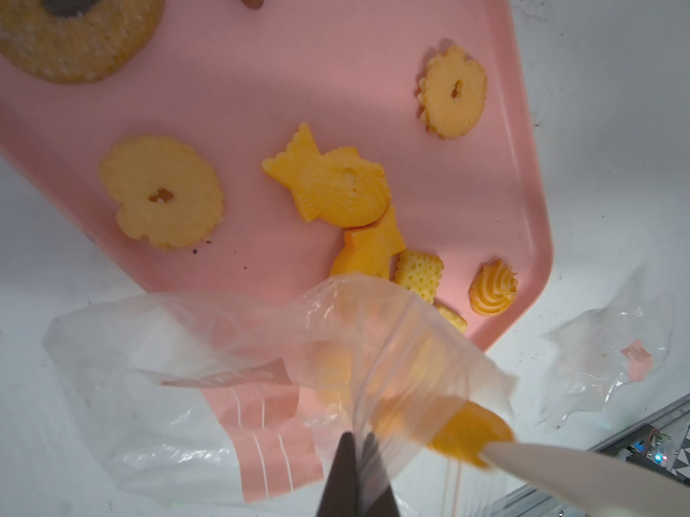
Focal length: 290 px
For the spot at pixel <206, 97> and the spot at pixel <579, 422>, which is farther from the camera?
spot at pixel <579, 422>

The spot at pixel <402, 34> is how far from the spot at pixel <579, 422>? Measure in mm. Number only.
450

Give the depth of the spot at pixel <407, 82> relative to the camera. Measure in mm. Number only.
159

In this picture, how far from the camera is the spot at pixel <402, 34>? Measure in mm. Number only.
152

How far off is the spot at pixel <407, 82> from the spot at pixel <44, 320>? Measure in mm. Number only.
198

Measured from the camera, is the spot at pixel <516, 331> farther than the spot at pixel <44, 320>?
Yes

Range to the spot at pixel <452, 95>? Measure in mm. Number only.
168

